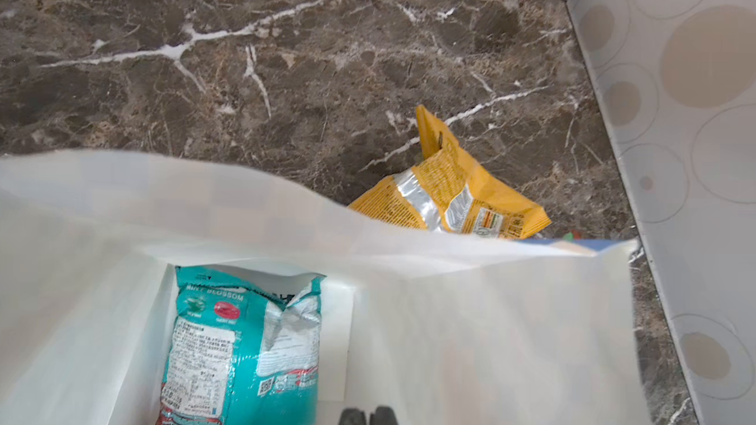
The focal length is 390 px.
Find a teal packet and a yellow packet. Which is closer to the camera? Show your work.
Teal packet: pixel (237, 415), depth ≈ 27.6 cm
Yellow packet: pixel (440, 196), depth ≈ 33.5 cm
Depths: 27.6 < 33.5
Closer to the camera: teal packet
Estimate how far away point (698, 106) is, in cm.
46.9
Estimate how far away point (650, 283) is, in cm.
47.7
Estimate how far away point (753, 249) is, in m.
0.444
